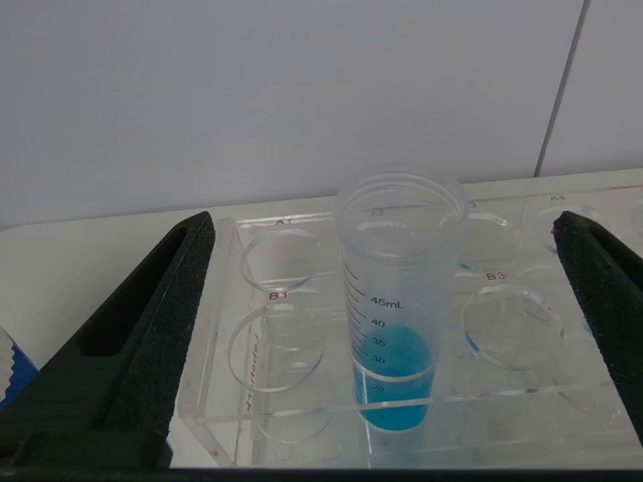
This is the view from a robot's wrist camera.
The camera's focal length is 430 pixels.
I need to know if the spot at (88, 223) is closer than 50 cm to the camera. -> yes
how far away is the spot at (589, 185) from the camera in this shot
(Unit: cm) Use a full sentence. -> The camera depth at the spot at (589, 185) is 28.6 cm.
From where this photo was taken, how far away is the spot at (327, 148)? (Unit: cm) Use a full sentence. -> Looking through the camera, the spot at (327, 148) is about 28.0 cm away.
